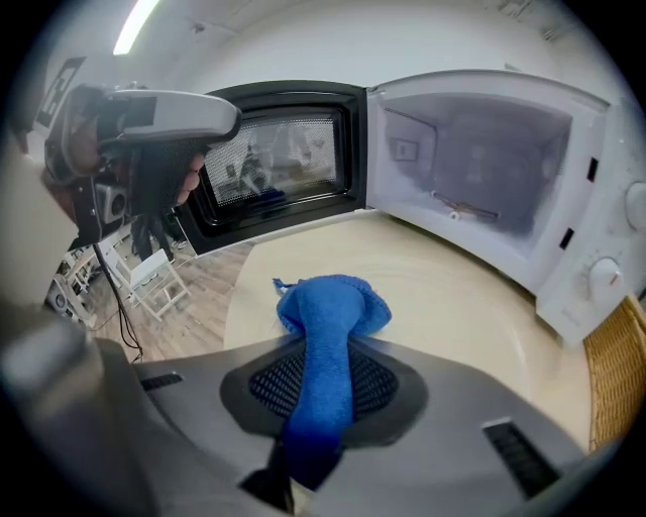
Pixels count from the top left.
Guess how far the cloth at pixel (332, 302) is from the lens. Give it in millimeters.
Around 101 mm.

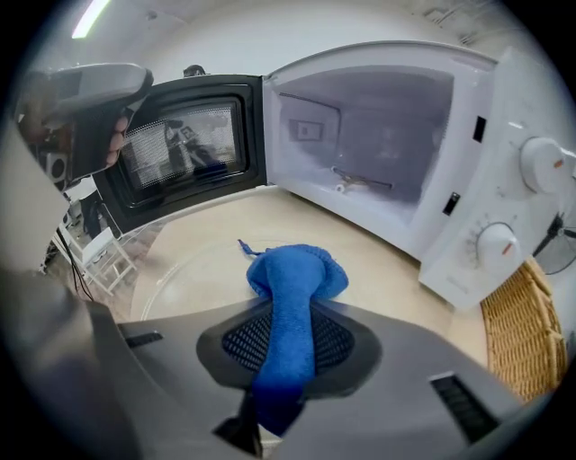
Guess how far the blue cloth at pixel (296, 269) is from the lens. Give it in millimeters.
Around 99 mm.

